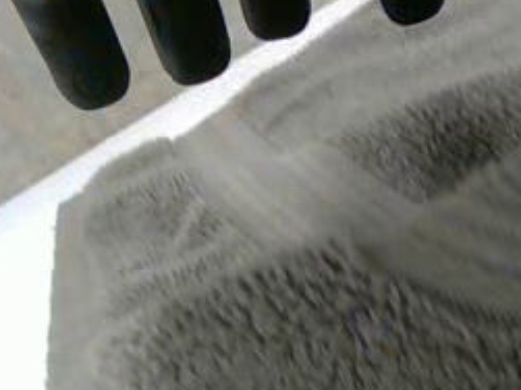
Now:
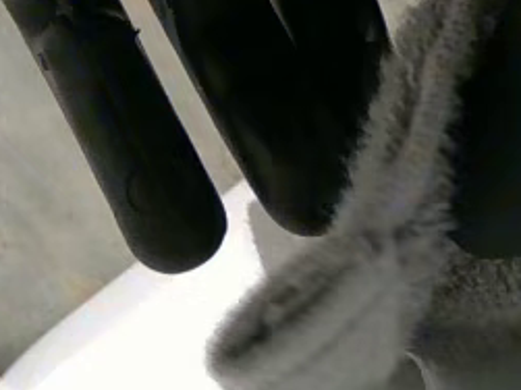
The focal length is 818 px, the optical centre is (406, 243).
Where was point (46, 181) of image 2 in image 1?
out of view
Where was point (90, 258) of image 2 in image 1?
out of view
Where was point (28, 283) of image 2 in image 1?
out of view
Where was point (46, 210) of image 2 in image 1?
out of view
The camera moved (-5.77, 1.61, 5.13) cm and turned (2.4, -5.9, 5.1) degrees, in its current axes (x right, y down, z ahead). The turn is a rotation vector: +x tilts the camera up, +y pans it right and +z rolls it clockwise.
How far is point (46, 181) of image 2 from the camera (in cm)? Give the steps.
Same point in image 1: out of view, so can't triangulate
Estimated depth ≈ 57.9 cm
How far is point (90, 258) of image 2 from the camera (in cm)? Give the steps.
Same point in image 1: out of view, so can't triangulate
Estimated depth ≈ 59.9 cm
